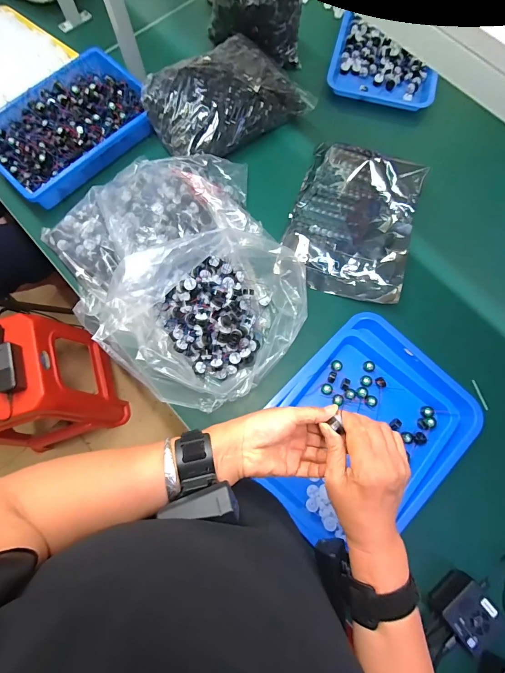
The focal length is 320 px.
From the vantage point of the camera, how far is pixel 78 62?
0.774m

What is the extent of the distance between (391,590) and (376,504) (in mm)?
76

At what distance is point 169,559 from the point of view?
0.215 metres

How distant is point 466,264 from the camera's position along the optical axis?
0.828m

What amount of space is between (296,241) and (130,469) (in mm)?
531

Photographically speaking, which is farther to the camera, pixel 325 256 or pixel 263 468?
pixel 325 256

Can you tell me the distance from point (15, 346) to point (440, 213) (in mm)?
1170

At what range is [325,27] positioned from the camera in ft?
2.822

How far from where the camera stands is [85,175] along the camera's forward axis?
72.9 cm

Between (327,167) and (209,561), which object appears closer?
(209,561)

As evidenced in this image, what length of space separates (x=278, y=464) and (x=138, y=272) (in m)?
0.349

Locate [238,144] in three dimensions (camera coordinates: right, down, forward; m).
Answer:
(-0.033, -0.442, 0.749)

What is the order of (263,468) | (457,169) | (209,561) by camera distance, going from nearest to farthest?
1. (209,561)
2. (263,468)
3. (457,169)

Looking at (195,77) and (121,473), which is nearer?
(121,473)

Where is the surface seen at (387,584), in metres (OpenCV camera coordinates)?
(0.126, 0.232, 0.304)

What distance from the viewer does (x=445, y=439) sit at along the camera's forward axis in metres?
0.580

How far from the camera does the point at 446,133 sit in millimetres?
773

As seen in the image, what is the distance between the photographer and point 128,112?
0.748m

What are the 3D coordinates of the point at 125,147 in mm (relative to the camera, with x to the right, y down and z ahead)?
(-294, -439, 752)

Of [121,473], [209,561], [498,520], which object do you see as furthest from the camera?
[498,520]

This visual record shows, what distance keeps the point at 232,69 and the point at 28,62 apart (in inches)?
22.11

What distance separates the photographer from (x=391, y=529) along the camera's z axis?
1.060 feet
